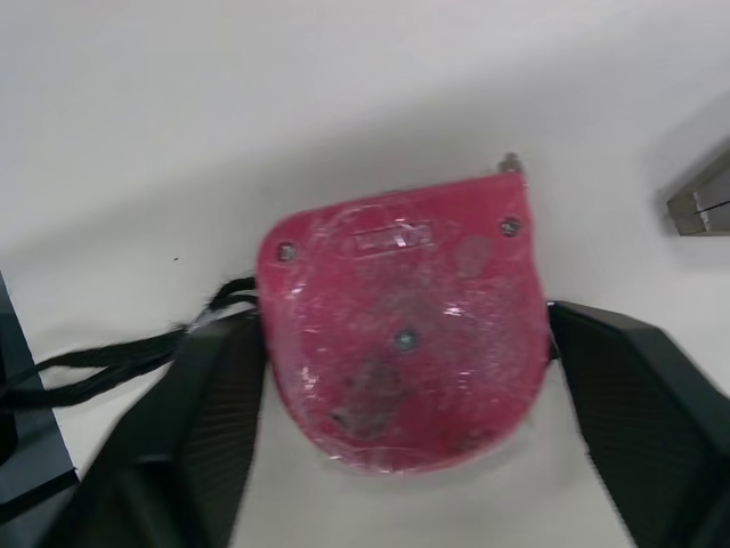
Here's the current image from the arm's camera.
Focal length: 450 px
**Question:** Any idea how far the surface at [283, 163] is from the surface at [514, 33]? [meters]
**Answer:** 0.065 meters.

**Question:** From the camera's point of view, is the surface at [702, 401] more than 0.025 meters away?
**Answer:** Yes.

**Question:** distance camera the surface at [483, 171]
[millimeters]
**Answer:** 107 millimeters.

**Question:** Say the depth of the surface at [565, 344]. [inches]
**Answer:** 3.6 inches.

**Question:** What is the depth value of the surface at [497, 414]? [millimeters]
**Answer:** 86 millimeters.

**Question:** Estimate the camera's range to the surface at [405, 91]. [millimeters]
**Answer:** 108 millimeters.

